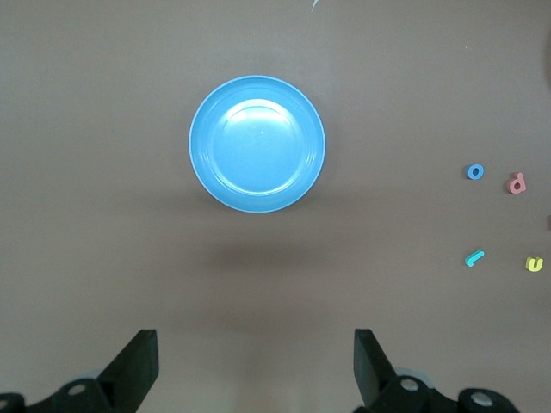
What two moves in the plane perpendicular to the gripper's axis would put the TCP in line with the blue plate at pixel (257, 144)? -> You'd move 0.021 meters to the left and 0.130 meters up.
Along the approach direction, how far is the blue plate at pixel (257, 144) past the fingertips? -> That'd be 0.351 meters.
